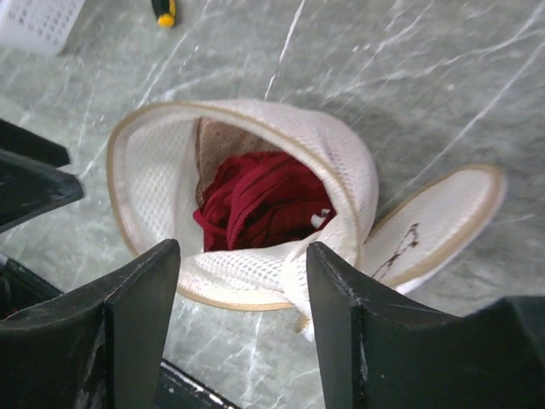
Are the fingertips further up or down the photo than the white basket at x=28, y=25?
down
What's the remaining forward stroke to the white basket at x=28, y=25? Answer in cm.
33.2 centimetres
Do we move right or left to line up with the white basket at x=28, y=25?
left
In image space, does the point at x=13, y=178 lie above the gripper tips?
yes
